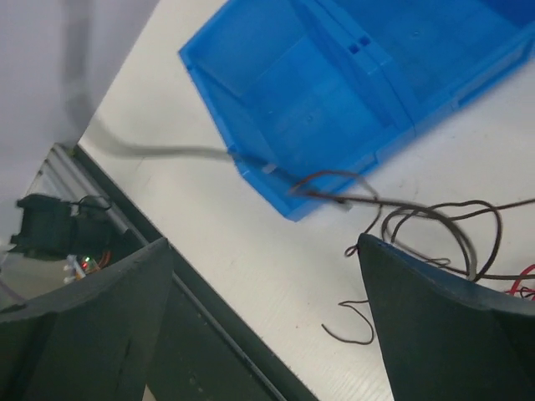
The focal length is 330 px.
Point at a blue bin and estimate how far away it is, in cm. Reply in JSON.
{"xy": [313, 85], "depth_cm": 41.6}
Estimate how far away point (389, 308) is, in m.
0.111
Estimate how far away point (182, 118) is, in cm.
53.1
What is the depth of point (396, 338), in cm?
10.6
